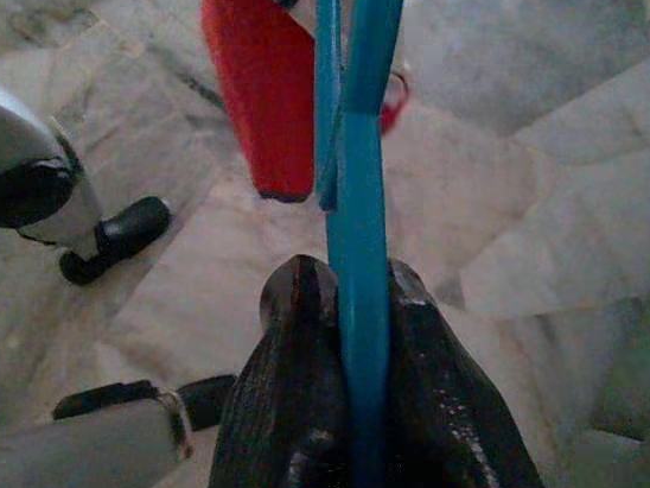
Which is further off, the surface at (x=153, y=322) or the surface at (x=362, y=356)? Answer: That's the surface at (x=153, y=322).
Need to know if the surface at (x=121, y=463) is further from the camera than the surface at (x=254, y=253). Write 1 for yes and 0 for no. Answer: 0
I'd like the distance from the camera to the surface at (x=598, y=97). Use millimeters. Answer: It's 784 millimetres away.
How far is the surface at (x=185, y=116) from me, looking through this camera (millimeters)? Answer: Around 751 millimetres.
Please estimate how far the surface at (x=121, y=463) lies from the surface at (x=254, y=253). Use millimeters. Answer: Roughly 434 millimetres.
